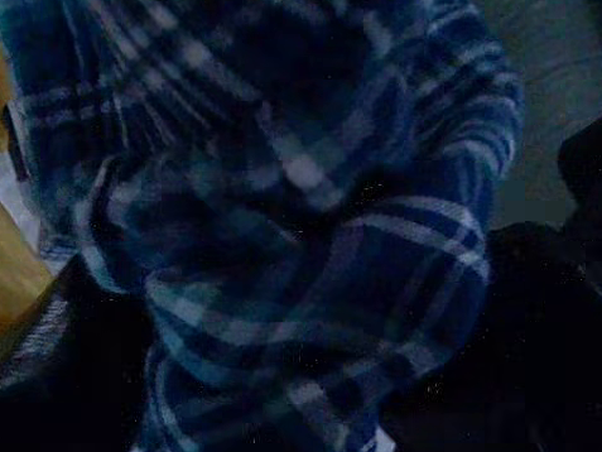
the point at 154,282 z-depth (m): 0.064
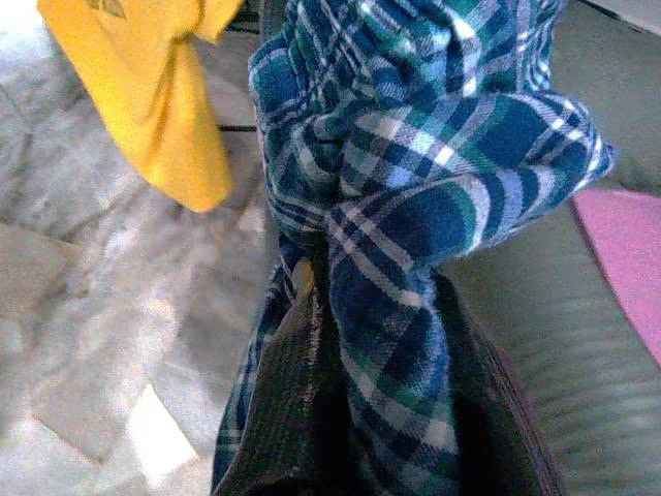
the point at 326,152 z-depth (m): 0.085
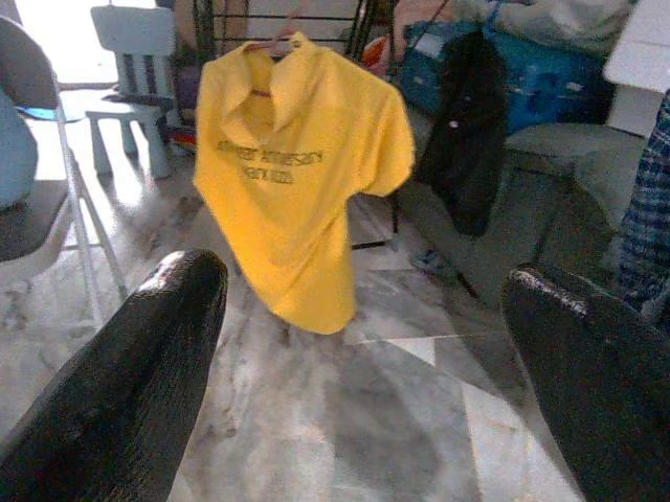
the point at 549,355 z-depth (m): 0.083
